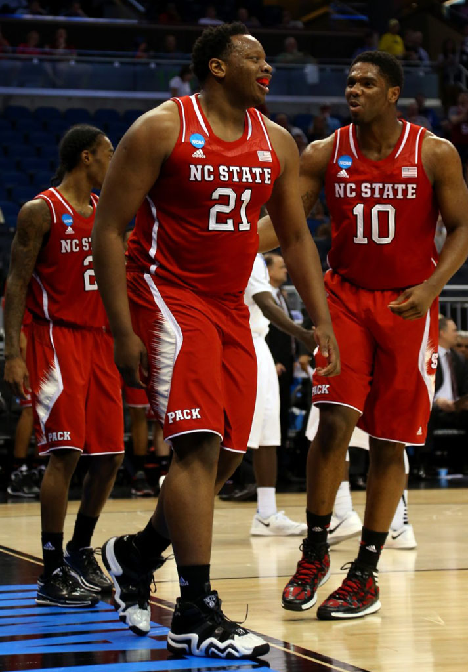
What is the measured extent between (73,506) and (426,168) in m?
4.62

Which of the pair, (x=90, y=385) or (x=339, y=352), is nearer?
(x=339, y=352)

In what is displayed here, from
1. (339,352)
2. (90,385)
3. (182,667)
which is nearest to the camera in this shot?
(182,667)

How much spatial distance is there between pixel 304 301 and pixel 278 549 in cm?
240

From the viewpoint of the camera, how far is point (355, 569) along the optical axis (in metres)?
4.09

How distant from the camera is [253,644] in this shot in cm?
316

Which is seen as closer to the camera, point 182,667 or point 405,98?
point 182,667

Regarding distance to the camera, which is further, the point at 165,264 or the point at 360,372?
the point at 360,372

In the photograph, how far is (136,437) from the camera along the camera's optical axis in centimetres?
883

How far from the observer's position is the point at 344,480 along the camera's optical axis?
20.5 feet

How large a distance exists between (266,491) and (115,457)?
7.14ft

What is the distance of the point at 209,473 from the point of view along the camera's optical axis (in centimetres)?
329

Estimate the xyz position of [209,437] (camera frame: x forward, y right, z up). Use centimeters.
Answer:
(328, -8, -32)

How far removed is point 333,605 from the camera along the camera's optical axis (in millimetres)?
3934

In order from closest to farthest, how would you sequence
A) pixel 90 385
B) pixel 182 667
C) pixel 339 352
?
pixel 182 667 < pixel 339 352 < pixel 90 385

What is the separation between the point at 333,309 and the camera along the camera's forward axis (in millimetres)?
4203

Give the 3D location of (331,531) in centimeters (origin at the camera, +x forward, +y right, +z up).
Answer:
(589, 54, -110)

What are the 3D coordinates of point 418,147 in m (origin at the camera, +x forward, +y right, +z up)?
(4.20, 0.74, 0.75)

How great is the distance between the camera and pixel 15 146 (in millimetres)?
15273

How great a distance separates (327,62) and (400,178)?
1517 centimetres

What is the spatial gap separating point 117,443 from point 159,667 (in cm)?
150

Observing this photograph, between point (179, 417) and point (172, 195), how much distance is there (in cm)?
71

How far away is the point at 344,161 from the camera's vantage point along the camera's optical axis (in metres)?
4.25
